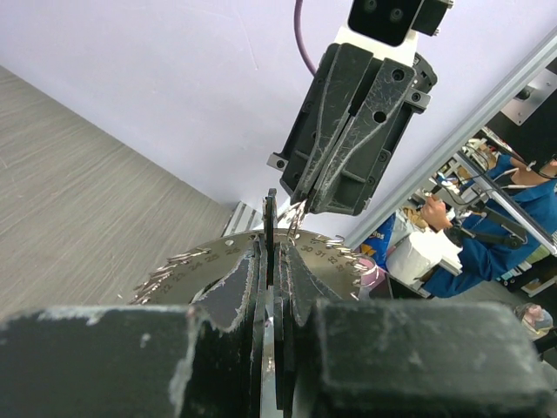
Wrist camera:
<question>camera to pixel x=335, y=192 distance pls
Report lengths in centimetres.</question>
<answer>22.2 cm</answer>
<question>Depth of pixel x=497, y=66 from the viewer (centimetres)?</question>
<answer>63.3 cm</answer>
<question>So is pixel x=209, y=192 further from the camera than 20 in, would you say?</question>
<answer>yes</answer>
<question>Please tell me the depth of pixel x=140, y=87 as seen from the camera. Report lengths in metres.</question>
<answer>0.747 m</answer>
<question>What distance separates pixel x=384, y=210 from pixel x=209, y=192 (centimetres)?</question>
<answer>43.0 cm</answer>
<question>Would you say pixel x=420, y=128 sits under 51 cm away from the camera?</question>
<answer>no</answer>
